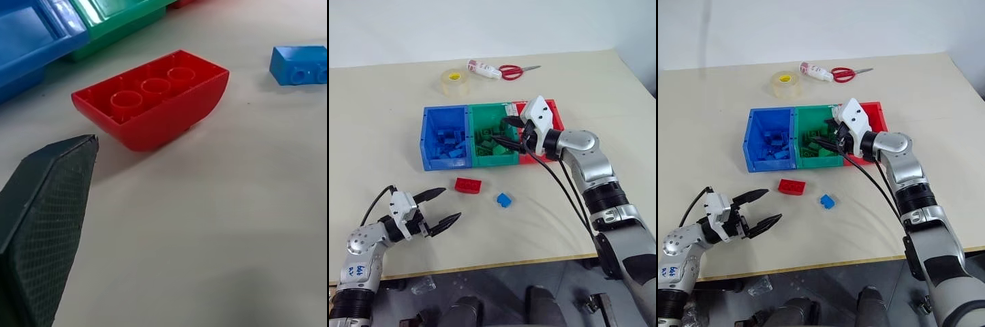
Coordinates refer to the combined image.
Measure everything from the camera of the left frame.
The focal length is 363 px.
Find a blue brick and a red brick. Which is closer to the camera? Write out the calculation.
Blue brick: at (304, 65), depth ≈ 20.4 cm
Red brick: at (152, 98), depth ≈ 15.4 cm
Depths: 15.4 < 20.4
Answer: red brick
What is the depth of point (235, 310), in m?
0.10
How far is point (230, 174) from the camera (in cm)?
14.9
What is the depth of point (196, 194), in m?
0.14
